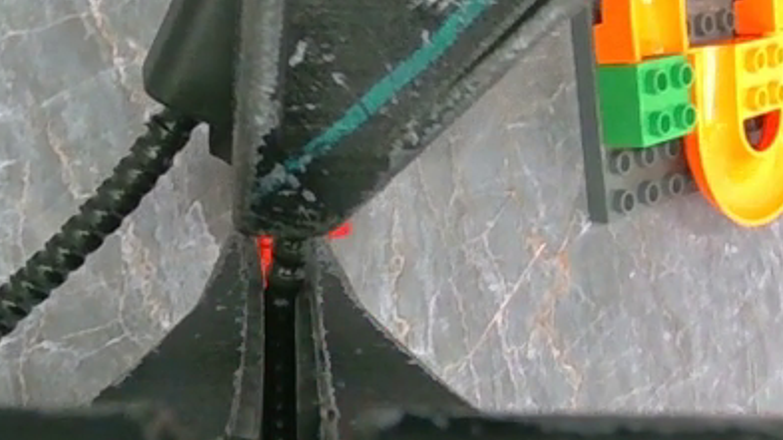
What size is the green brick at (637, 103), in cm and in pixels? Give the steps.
True size ≈ 3.6 cm
Opposite edges: (601, 107), (690, 98)
Size in pixels = √((690 − 601)² + (107 − 98)²) = 89 px
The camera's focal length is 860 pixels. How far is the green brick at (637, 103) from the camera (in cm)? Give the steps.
Depth = focal length × true size ÷ size in pixels = 860 × 3.6 ÷ 89 = 34.8 cm
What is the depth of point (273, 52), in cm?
9.1
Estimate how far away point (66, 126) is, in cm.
23.4
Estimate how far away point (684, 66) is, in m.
0.327
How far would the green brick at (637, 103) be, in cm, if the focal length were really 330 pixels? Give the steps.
Depth = focal length × true size ÷ size in pixels = 330 × 3.6 ÷ 89 = 13.3 cm
